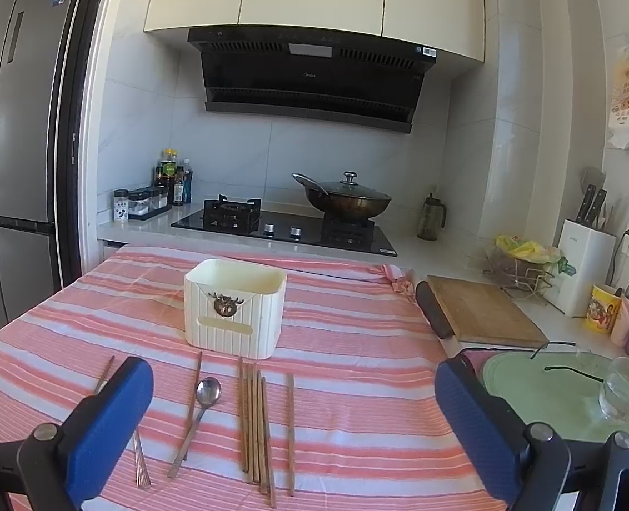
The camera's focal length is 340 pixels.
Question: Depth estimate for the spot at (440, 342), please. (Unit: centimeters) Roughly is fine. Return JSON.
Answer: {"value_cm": 67}

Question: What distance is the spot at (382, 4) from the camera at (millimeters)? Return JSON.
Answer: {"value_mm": 928}

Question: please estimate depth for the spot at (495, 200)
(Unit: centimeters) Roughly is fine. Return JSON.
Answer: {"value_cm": 99}

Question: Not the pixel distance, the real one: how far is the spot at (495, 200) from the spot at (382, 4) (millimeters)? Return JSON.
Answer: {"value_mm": 770}

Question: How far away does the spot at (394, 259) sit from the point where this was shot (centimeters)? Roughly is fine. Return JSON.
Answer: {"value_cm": 104}

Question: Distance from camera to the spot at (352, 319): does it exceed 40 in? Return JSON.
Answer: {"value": false}

